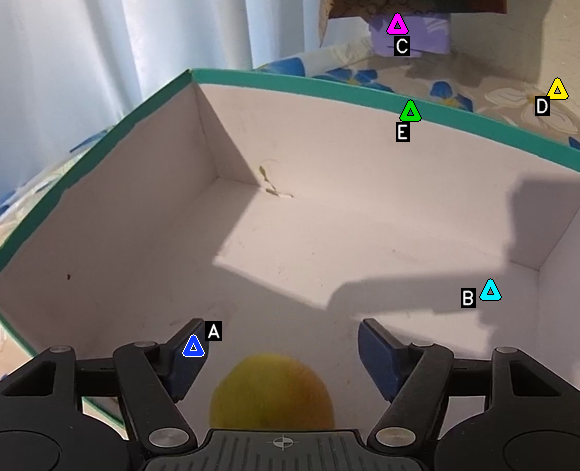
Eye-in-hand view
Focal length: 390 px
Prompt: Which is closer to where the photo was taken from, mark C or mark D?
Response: Going with mark C.

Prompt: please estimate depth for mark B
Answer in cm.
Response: Depth: 24.6 centimetres.

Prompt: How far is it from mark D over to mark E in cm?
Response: approx 33.6 centimetres

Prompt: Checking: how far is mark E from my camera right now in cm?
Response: The camera is 21.5 centimetres from mark E.

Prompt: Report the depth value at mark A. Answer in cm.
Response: It's about 11.8 centimetres away.

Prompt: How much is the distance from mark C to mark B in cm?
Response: My estimate is 26.0 centimetres.

